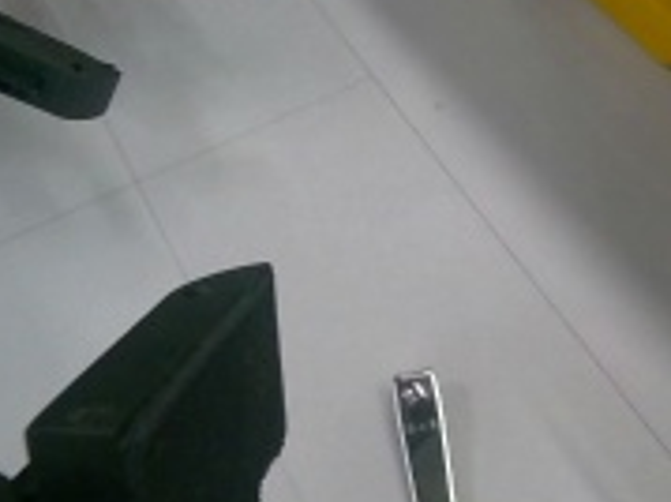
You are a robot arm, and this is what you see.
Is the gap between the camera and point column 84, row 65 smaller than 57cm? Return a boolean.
True
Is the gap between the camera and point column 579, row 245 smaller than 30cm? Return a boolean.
True
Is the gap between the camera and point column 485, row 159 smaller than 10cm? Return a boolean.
False
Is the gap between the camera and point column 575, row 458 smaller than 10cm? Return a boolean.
False
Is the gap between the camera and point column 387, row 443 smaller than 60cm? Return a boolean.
True
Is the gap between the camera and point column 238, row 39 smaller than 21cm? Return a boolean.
False
